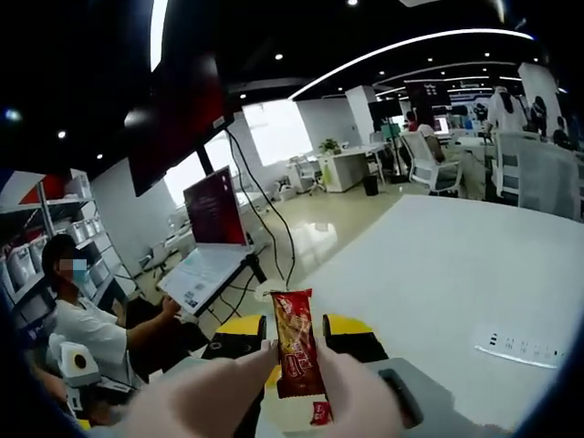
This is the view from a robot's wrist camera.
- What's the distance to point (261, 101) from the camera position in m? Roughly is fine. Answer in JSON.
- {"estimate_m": 4.3}
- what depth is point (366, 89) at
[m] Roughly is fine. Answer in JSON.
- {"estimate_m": 4.6}
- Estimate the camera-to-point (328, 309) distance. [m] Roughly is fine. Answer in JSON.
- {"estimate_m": 0.4}
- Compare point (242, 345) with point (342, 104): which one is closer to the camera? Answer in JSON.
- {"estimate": "point (242, 345)"}
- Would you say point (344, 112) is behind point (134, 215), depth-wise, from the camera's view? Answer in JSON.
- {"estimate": true}
